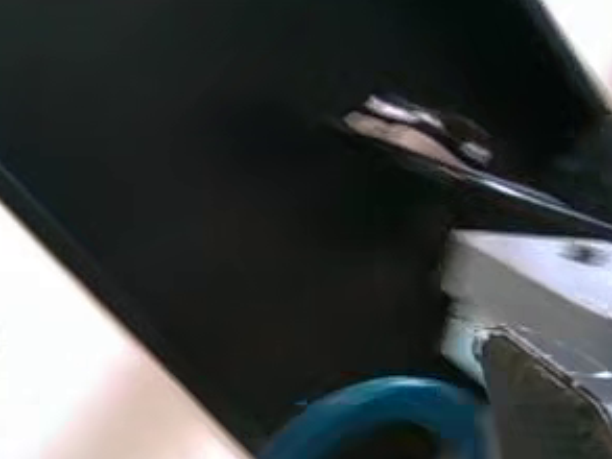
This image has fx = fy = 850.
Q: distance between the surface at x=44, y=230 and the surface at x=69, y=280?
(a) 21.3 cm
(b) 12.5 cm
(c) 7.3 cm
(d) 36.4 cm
(c) 7.3 cm
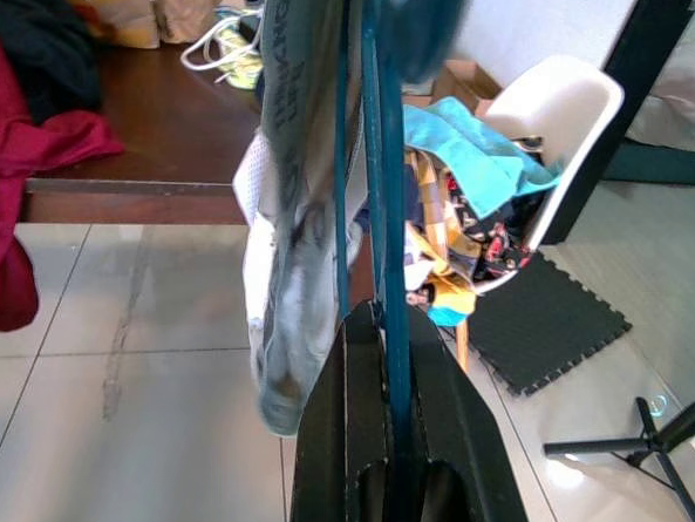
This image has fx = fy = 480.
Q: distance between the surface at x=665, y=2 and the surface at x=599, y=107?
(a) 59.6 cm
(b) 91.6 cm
(a) 59.6 cm
